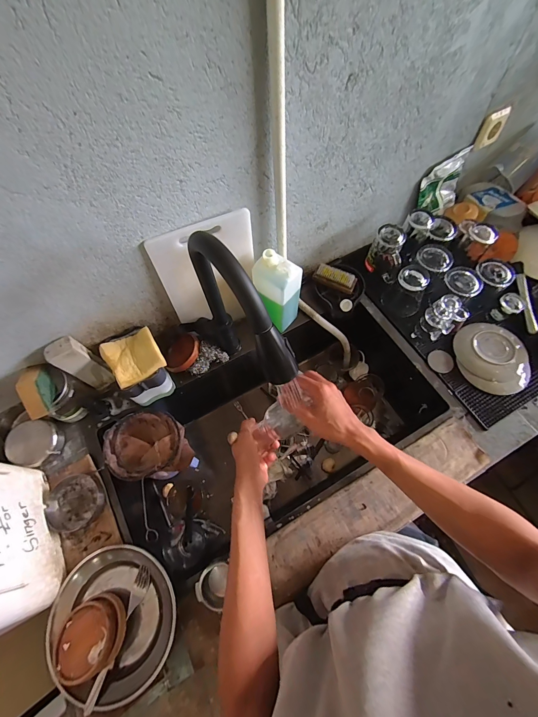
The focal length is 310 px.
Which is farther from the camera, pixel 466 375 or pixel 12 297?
pixel 466 375

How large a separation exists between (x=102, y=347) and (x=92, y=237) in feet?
0.763

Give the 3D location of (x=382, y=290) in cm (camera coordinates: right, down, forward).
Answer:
(29.7, -17.8, 81.9)

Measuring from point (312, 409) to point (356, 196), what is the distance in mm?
524

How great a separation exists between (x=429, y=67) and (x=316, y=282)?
44.1cm

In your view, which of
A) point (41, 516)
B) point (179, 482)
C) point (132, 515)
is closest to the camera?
point (41, 516)

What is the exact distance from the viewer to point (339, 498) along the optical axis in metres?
0.618

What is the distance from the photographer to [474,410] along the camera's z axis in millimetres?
694

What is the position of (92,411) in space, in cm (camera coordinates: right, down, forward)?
(-37.9, 11.4, 67.5)

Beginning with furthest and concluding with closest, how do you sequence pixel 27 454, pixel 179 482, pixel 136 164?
1. pixel 179 482
2. pixel 27 454
3. pixel 136 164

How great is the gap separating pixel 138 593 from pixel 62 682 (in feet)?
0.458

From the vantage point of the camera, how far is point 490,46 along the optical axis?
1.901ft

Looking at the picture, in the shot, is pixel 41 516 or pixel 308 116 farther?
pixel 41 516

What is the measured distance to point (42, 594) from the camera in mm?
510

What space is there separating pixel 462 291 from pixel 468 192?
40.7 centimetres

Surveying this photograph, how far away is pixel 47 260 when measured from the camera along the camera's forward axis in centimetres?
47.1

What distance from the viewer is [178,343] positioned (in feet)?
2.470

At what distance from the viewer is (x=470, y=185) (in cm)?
91.5

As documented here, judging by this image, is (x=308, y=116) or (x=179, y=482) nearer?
(x=308, y=116)

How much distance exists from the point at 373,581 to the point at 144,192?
652 millimetres

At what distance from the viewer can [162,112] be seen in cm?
39.8

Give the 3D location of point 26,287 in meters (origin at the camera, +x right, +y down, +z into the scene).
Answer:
(-0.380, -0.112, 0.491)

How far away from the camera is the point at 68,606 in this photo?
531 millimetres
